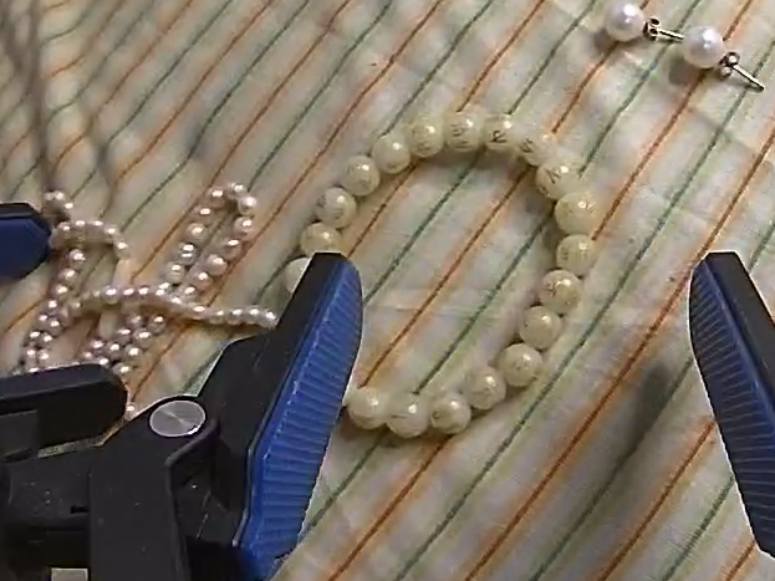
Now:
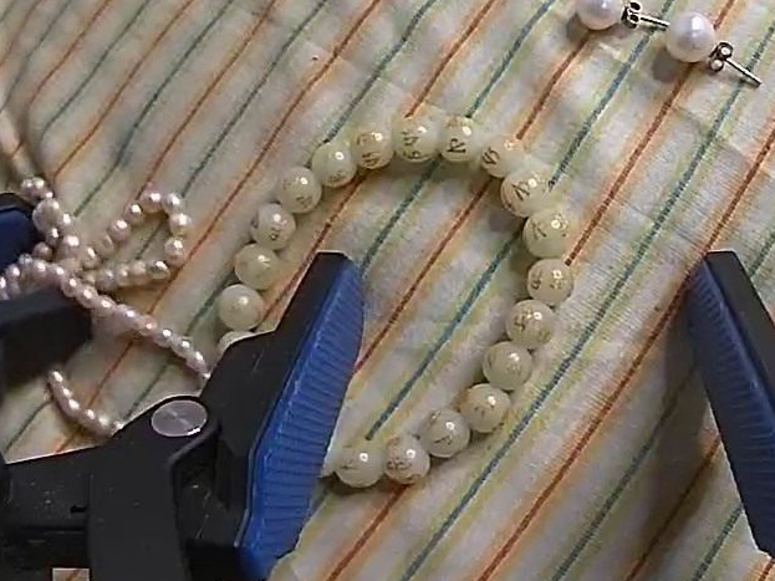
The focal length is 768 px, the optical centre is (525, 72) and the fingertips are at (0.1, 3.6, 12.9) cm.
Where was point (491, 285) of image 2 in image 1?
[526, 259]
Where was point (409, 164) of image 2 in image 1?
[457, 154]
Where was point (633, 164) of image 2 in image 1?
[652, 154]
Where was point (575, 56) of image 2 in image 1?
[602, 63]
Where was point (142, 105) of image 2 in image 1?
[215, 102]
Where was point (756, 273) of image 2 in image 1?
[762, 255]
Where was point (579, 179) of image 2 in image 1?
[604, 167]
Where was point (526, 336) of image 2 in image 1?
[556, 301]
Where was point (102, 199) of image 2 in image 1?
[175, 186]
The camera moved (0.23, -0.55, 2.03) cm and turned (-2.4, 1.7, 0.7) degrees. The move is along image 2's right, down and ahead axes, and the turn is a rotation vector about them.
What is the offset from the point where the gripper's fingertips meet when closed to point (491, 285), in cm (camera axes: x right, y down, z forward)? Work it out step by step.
Same point in image 1: (526, 259)
Lens distortion: small
Corrected for the turn = (526, 259) rotated by (2.4, -1.7, -0.7) degrees = (505, 225)
Parallax in y = 225 - 285 = -60 px
Pixels from centre = 225 - 72 = 153 px
Depth = (focal length * move down - pixels from centre * move ahead) / parallax = (768 * (-0.55) - 153 * 2.03) / (-60) = (-422.4 - 310.59) / (-60) = -732.99 / (-60) = 12.2 cm
Right of the camera = (x - centre x) * depth / focal length = (491 - 525) * 12.2 / 768 = -0.5 cm
Down from the camera = (y - centre y) * depth / focal length = (285 - 72) * 12.2 / 768 = 3.4 cm
Offset = (right, down, depth) - fingertips = (-0.5, 3.4, 12.2) - (0.1, 3.6, 12.9) = (-0.6, -0.2, -0.7) cm
Between the fingers? yes
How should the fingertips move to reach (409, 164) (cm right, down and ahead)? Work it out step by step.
Same point in image 1: (457, 154)
Lens distortion: small
Corrected for the turn = (457, 154) rotated by (2.4, -1.7, -0.7) degrees = (435, 123)
Parallax in y = 123 - 164 = -41 px
Pixels from centre = 123 - 72 = 51 px
Depth = (focal length * move down - pixels from centre * move ahead) / parallax = (768 * (-0.55) - 51 * 2.03) / (-41) = (-422.4 - 103.53) / (-41) = -525.93 / (-41) = 12.8 cm
Right of the camera = (x - centre x) * depth / focal length = (409 - 525) * 12.8 / 768 = -1.9 cm
Down from the camera = (y - centre y) * depth / focal length = (164 - 72) * 12.8 / 768 = 1.5 cm
Offset = (right, down, depth) - fingertips = (-1.9, 1.5, 12.8) - (0.1, 3.6, 12.9) = (-2.0, -2.1, -0.1) cm
Between the fingers? no
